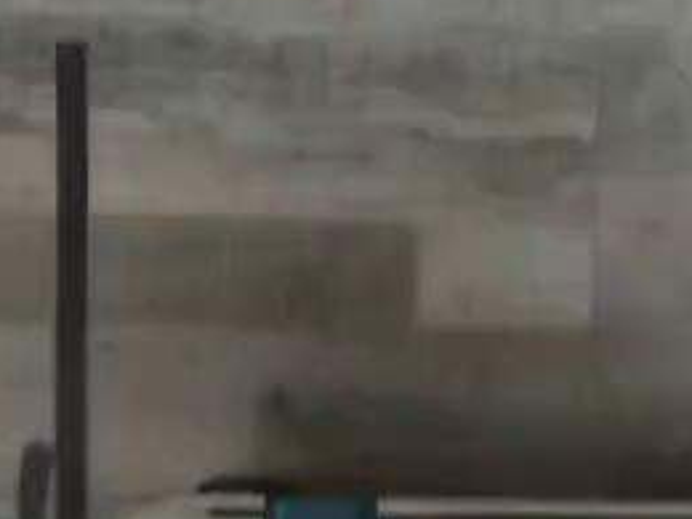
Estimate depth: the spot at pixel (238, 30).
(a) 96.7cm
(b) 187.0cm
(a)
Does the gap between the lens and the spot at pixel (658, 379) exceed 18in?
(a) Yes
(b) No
(a)
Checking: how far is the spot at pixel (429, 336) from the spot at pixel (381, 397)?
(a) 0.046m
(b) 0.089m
(a)
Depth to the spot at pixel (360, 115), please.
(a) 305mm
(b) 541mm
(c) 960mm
(c)
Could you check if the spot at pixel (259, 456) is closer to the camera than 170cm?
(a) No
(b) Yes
(b)
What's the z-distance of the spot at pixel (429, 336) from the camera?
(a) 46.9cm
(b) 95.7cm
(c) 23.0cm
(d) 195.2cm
(b)
